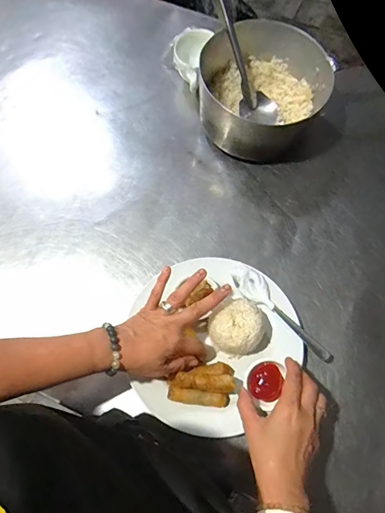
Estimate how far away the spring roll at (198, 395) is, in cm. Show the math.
Endpoints: (167, 392), (229, 403)
Physical span ~ 8.5 cm
Apparent span = sqrt((229 - 167)**2 + (403 - 392)**2) = 63 px
Focal length ~ 360 px
Distance from the camera = focal length * physical span / apparent span = 360 * 8.5 / 63 = 48.6 cm
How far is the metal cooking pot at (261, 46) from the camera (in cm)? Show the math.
Endpoints: (262, 18), (262, 163)
Physical span ~ 25.3 cm
Apparent span = 163 - 18 = 145 px
Distance from the camera = focal length * physical span / apparent span = 360 * 25.3 / 145 = 62.8 cm
